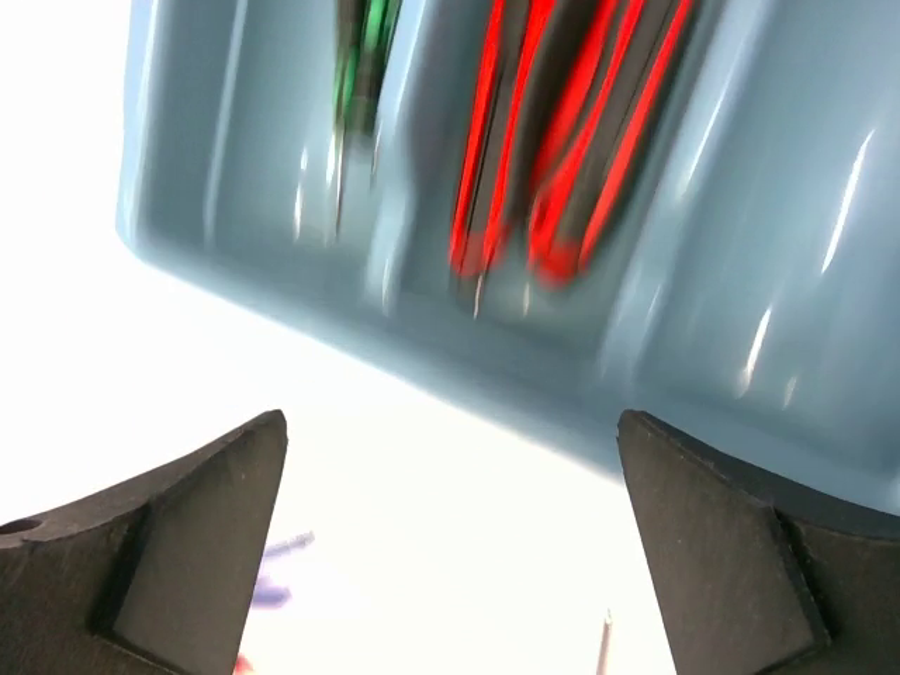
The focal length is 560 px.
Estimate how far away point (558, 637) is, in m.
0.320
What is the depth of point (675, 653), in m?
0.113
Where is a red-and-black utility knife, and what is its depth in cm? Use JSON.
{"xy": [573, 73], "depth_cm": 24.1}
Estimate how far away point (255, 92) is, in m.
0.306
